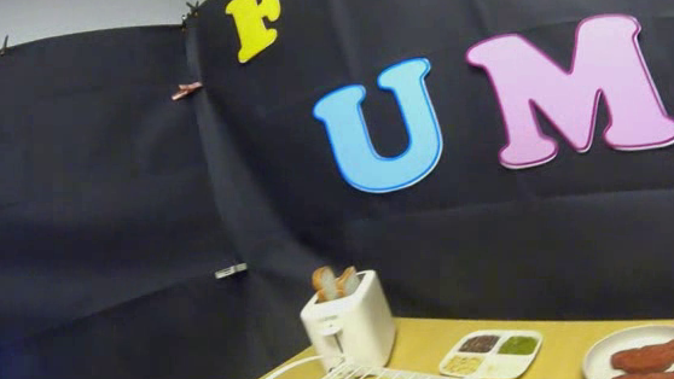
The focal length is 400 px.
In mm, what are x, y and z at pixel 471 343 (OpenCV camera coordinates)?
(238, 307, 620)

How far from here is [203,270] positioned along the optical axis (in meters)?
1.143

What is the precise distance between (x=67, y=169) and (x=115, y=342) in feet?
1.920

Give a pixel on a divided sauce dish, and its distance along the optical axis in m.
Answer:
(491, 354), 0.554 m

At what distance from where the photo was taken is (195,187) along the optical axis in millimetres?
1230

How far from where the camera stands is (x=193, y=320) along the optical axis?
3.488 ft

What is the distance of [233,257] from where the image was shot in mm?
1225

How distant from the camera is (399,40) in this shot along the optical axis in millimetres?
840

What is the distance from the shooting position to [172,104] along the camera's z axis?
4.203 feet

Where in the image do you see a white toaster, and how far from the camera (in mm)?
(348, 318), 629 mm

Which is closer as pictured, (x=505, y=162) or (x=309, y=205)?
(x=505, y=162)

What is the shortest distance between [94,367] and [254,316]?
0.550m

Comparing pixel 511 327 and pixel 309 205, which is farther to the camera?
pixel 309 205

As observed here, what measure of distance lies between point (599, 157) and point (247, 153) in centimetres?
95.5

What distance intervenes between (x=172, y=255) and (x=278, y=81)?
2.118 feet

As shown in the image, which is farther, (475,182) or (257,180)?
(257,180)

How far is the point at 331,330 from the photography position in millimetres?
625

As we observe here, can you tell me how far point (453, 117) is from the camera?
2.569 feet

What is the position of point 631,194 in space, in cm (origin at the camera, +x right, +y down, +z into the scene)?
(51.4, -2.4, 56.9)
